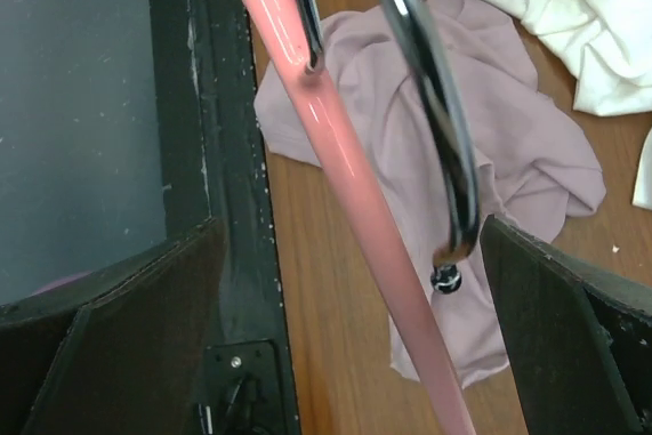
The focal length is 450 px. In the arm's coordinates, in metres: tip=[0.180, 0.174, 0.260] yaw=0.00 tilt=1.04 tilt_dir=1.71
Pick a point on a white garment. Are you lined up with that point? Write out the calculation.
White garment: at (627, 21)
Going straight down, the gripper lands at: (418, 234)
Error right in the image ≈ 0.161 m
Error up in the image ≈ 0.157 m
Image right, in the arm's axes = (cos(yaw), sin(yaw)) = (cos(0.00), sin(0.00)) = (1.000, 0.000)
Image up, in the arm's axes = (-sin(yaw), cos(yaw)) = (0.000, 1.000)
Move = error right * image right + error up * image up = 0.161 * (1.000, 0.000) + 0.157 * (0.000, 1.000) = (0.161, 0.157) m
Target = tip + move = (0.180, 0.174) + (0.161, 0.157) = (0.341, 0.331) m
Distance to move = sqrt(0.161^2 + 0.157^2) = 0.225 m
Lined up (within 0.02 m)? 0.225 >= 0.02, so no
